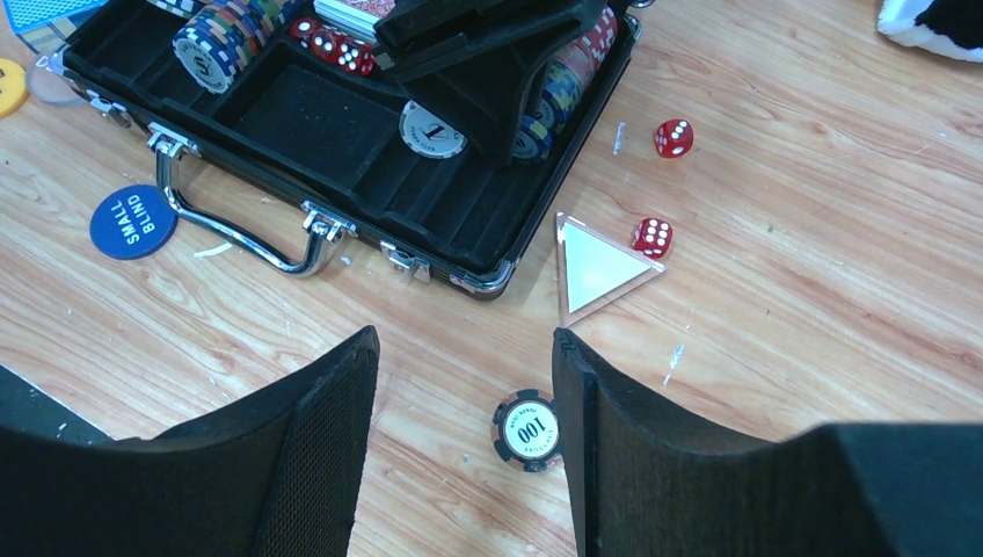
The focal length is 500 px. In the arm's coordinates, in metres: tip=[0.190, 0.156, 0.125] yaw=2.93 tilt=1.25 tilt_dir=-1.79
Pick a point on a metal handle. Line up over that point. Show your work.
Metal handle: pixel (326, 229)
Spot straight below the gripper: (466, 399)
Gap right in the image ≈ -0.075 m
Gap up in the image ≈ 0.081 m
Image right, in the arm's axes = (cos(yaw), sin(yaw)) = (cos(2.93), sin(2.93)) = (-0.978, 0.210)
Image up, in the arm's axes = (-sin(yaw), cos(yaw)) = (-0.210, -0.978)
Move = gap right * image right + gap up * image up = -0.075 * (-0.978, 0.210) + 0.081 * (-0.210, -0.978) = (0.056, -0.095) m
Goal = tip + move = (0.190, 0.156) + (0.056, -0.095) = (0.246, 0.061) m
Length of the move = sqrt(0.056^2 + (-0.095)^2) = 0.110 m
Lined up before the move (within 0.02 m)? 0.110 >= 0.02, so no
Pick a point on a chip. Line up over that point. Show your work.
Chip: pixel (523, 418)
Spot straight below the gripper: (466, 399)
Gap right in the image ≈ 0.029 m
Gap up in the image ≈ -0.010 m
Image right, in the arm's axes = (cos(yaw), sin(yaw)) = (cos(2.93), sin(2.93)) = (-0.978, 0.210)
Image up, in the arm's axes = (-sin(yaw), cos(yaw)) = (-0.210, -0.978)
Move = gap right * image right + gap up * image up = 0.029 * (-0.978, 0.210) + (-0.010) * (-0.210, -0.978) = (-0.026, 0.016) m
Goal = tip + move = (0.190, 0.156) + (-0.026, 0.016) = (0.164, 0.172) m
Length of the move = sqrt((-0.026)^2 + 0.016^2) = 0.031 m
Lined up before the move (within 0.02 m)? 0.031 >= 0.02, so no
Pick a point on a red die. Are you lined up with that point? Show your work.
Red die: pixel (653, 232)
Spot straight below the gripper: (466, 399)
Gap right in the image ≈ 0.102 m
Gap up in the image ≈ 0.090 m
Image right, in the arm's axes = (cos(yaw), sin(yaw)) = (cos(2.93), sin(2.93)) = (-0.978, 0.210)
Image up, in the arm's axes = (-sin(yaw), cos(yaw)) = (-0.210, -0.978)
Move = gap right * image right + gap up * image up = 0.102 * (-0.978, 0.210) + 0.090 * (-0.210, -0.978) = (-0.119, -0.067) m
Goal = tip + move = (0.190, 0.156) + (-0.119, -0.067) = (0.071, 0.089) m
Length of the move = sqrt((-0.119)^2 + (-0.067)^2) = 0.137 m
Lined up (within 0.02 m)? 0.137 >= 0.02, so no
